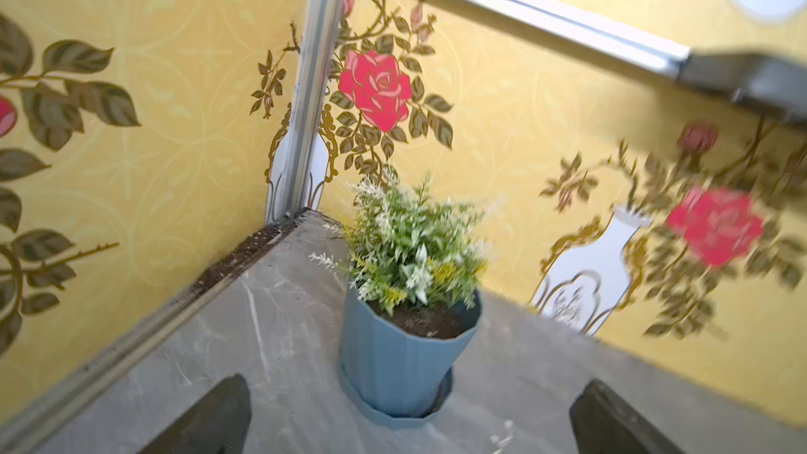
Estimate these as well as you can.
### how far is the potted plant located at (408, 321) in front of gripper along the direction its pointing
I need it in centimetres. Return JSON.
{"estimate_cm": 16.0}

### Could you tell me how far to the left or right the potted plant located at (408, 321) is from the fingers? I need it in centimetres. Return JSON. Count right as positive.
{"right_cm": 0.3}

